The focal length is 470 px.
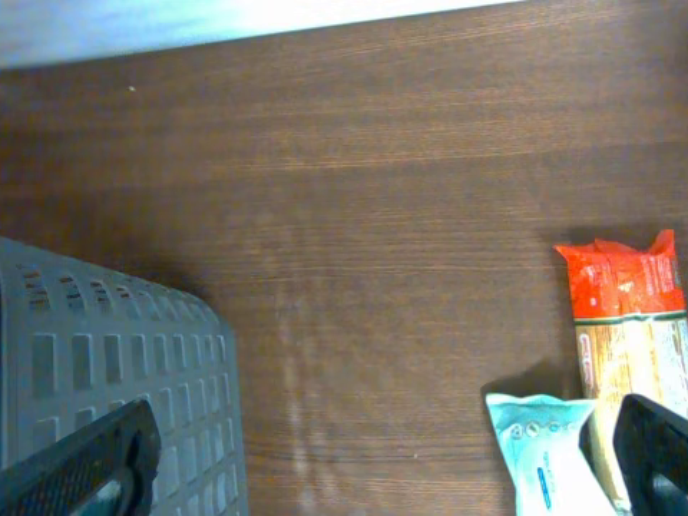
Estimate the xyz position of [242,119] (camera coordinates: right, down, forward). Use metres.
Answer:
(-0.101, -0.141, 0.487)

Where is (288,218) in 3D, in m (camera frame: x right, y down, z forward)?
(-0.052, -0.038, 0.458)

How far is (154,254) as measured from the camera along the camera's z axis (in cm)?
49.2

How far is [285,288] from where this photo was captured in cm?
44.9

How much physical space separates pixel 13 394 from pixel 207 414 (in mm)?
191

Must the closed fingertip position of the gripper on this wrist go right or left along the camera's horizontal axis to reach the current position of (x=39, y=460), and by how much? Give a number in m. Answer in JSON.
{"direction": "left", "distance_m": 0.053}

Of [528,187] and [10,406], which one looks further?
[528,187]

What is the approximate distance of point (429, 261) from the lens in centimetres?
41.5

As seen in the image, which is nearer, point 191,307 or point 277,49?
point 191,307

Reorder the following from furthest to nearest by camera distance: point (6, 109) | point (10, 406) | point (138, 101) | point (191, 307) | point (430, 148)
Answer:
point (6, 109), point (138, 101), point (430, 148), point (191, 307), point (10, 406)

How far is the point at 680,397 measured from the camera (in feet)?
1.04

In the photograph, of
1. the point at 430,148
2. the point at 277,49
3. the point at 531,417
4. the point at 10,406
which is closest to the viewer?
the point at 10,406

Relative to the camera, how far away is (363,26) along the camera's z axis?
1.523 ft

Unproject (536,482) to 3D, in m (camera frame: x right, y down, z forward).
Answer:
(0.150, 0.174, 0.345)

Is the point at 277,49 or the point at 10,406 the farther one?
the point at 277,49

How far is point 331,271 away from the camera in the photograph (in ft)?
1.44

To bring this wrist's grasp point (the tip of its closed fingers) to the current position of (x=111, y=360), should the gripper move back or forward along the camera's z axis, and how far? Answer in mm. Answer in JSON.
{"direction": "forward", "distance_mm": 176}

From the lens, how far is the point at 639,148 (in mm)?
378

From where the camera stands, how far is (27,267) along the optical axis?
0.779ft

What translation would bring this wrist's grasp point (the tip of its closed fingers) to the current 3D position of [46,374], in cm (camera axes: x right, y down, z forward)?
(-14.1, 1.8, 12.5)

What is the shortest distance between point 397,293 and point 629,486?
334 mm

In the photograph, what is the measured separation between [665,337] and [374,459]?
0.26 metres

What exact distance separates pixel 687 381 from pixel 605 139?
20.9 centimetres

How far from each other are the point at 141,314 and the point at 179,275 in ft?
0.57

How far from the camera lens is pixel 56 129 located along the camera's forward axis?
548 mm

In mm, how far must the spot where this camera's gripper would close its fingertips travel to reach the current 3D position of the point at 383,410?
331

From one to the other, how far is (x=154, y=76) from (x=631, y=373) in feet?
1.78
